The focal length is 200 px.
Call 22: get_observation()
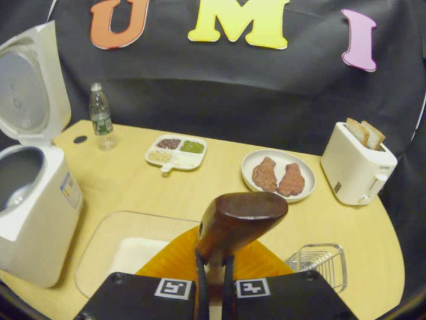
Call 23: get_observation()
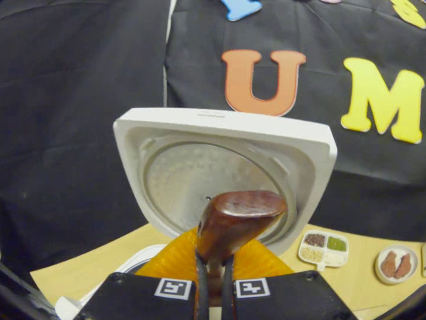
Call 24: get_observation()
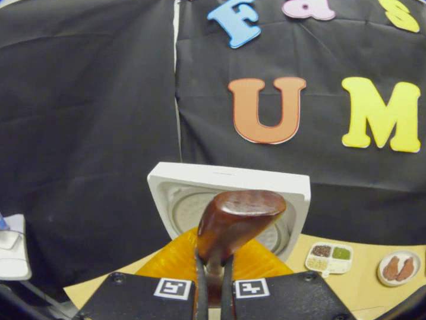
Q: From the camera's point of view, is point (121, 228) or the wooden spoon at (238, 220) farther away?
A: point (121, 228)
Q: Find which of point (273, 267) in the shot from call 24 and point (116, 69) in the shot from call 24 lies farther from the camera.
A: point (116, 69) in the shot from call 24
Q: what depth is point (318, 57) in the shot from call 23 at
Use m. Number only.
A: 0.521
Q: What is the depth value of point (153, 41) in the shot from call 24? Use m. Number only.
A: 0.710
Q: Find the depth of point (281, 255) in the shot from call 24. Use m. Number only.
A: 0.240
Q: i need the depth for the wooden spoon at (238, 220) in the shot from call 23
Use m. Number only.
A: 0.069
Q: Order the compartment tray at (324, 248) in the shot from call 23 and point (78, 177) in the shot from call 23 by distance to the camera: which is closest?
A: compartment tray at (324, 248) in the shot from call 23
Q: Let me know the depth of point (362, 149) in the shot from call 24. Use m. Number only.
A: 0.560
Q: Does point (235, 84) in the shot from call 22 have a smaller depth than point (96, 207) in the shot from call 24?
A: yep
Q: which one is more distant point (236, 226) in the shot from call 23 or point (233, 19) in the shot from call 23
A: point (233, 19) in the shot from call 23
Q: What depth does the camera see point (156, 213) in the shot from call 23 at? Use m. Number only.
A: 0.250
